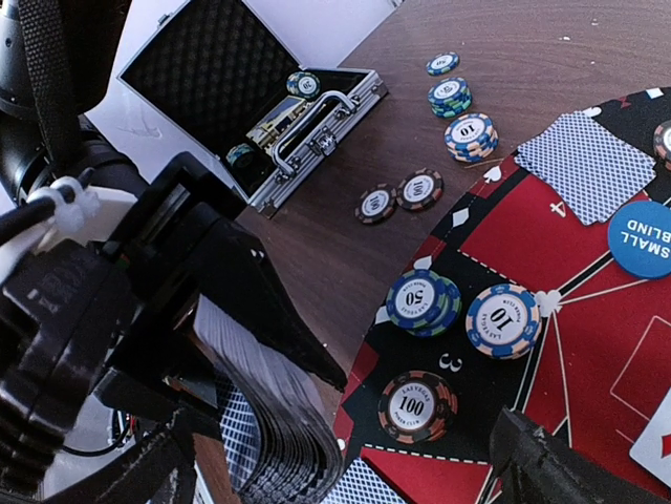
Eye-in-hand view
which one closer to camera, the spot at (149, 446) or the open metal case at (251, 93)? Looks like the spot at (149, 446).
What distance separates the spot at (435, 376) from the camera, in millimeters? Around 180 millimeters.
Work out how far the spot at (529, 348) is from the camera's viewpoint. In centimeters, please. Roughly 16.2 centimeters from the viewpoint.
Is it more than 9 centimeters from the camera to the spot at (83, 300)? No.
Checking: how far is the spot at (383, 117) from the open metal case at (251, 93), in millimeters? Roughly 254 millimeters.
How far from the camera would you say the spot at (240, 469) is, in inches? About 3.5 inches.
